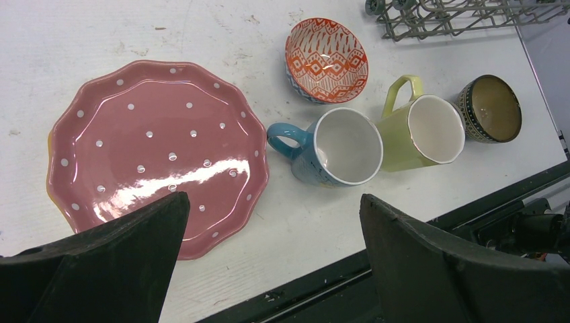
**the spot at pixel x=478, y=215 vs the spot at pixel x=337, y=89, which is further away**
The spot at pixel x=478, y=215.

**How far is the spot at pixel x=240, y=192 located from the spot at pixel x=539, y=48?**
Roughly 76.7cm.

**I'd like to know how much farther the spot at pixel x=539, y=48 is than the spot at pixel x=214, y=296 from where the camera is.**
Roughly 32.0cm.

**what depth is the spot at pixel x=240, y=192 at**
Roughly 29.9cm.

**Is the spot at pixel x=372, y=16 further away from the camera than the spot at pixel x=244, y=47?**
Yes.

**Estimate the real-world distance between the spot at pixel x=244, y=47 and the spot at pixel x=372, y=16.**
Roughly 23.7cm.

